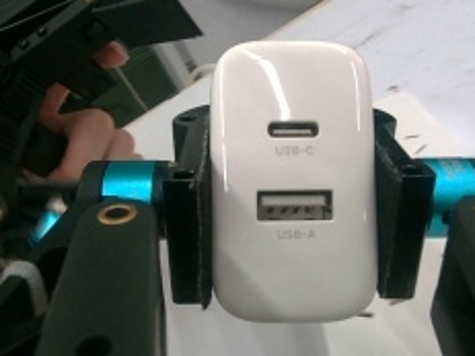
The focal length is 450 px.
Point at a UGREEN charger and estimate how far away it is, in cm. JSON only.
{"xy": [295, 237], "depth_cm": 9.4}
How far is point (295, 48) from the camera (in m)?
0.10
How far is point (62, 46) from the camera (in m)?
0.18
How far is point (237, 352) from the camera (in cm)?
22.0
